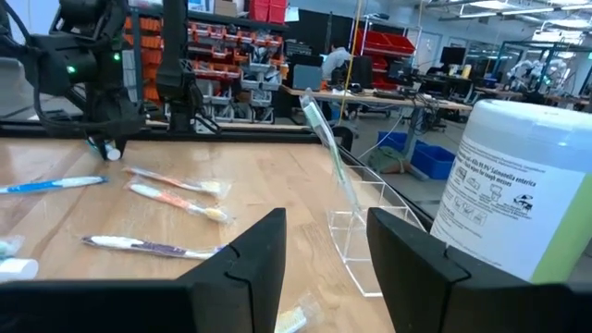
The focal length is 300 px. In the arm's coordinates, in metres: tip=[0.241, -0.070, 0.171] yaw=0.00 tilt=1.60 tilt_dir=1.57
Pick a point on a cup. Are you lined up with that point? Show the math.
Cup: pixel (356, 227)
Spot straight below the gripper: below the image
Gap right in the image ≈ 0.096 m
Gap up in the image ≈ 0.290 m
Image right, in the arm's axes = (cos(yaw), sin(yaw)) = (cos(0.00), sin(0.00)) = (1.000, 0.000)
Image up, in the arm's axes = (-sin(yaw), cos(yaw)) = (0.000, 1.000)
Move = gap right × image right + gap up × image up = 0.096 × (1.000, 0.000) + 0.290 × (0.000, 1.000) = (0.096, 0.290) m
Goal = tip + move = (0.241, -0.070) + (0.096, 0.290) = (0.337, 0.220) m
Distance to move = √(0.096² + 0.290²) = 0.305 m
Lined up (within 0.02 m)? 0.305 ≥ 0.02, so no
